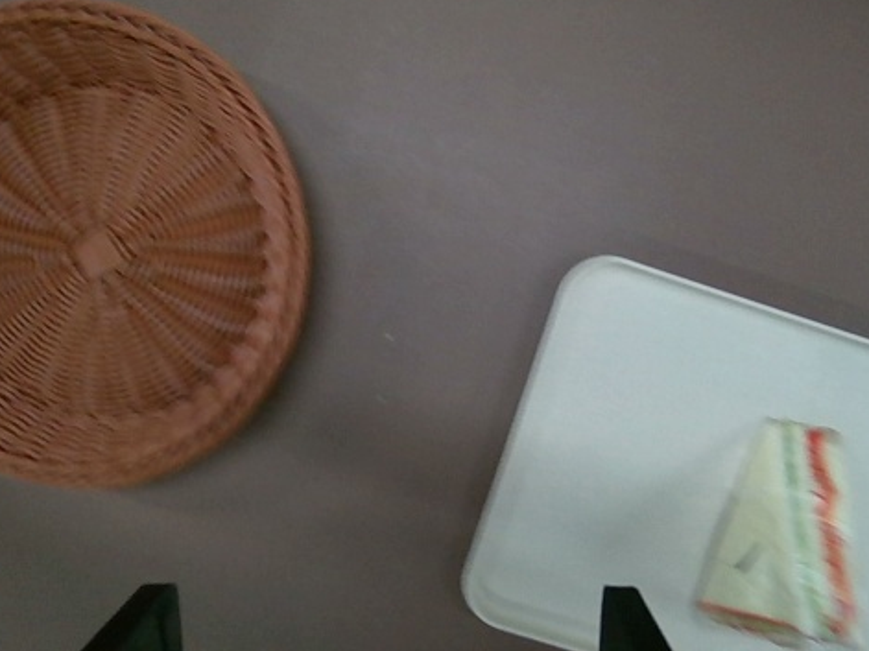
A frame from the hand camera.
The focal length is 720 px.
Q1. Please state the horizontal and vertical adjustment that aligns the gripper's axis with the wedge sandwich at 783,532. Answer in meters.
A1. You'd move 0.238 m right and 0.111 m down.

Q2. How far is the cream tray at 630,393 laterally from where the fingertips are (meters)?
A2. Best guess: 0.136 m right.

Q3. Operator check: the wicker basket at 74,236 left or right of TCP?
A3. Left, as far as I can tell.

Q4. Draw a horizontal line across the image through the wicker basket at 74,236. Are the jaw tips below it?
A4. Yes.

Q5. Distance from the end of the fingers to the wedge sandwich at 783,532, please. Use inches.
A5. Estimated at 15.7 in.

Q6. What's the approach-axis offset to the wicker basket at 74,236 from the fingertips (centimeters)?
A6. 32.6 cm more.

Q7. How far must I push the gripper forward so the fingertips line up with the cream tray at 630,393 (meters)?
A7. Still 0.321 m.

